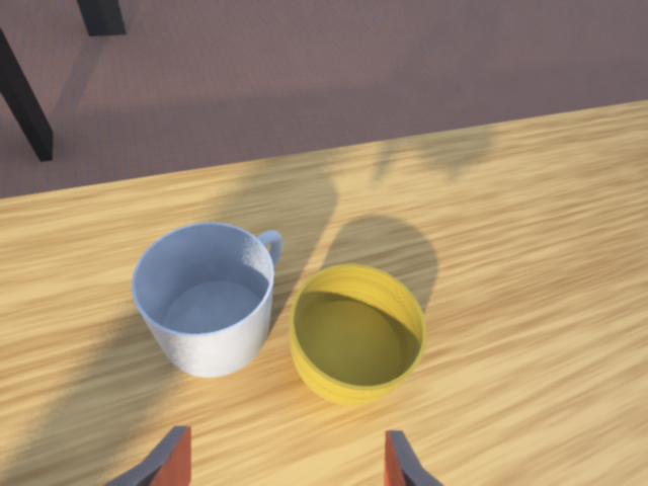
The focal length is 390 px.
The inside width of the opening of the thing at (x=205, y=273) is 88 millimetres.
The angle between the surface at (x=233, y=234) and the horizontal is 89°.
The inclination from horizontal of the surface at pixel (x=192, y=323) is 0°.
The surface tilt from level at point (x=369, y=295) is 83°.
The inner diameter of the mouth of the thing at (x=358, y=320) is 95 millimetres.
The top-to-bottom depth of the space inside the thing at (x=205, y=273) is 73 millimetres.
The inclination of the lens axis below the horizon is 51°.
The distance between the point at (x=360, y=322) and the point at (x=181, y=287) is 154 millimetres.
